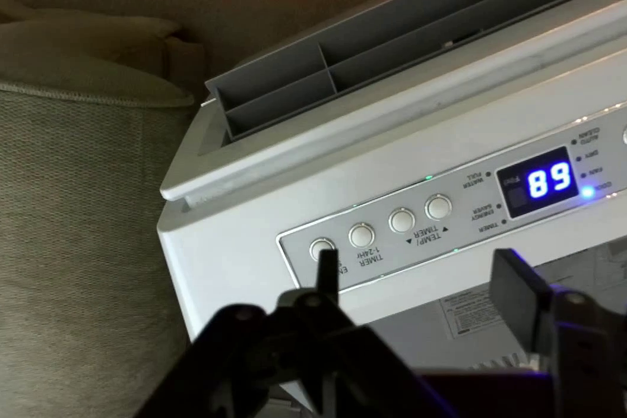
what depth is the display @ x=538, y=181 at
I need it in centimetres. I'd say 25.2 cm.
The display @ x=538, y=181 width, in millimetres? I'd estimate 40 mm.
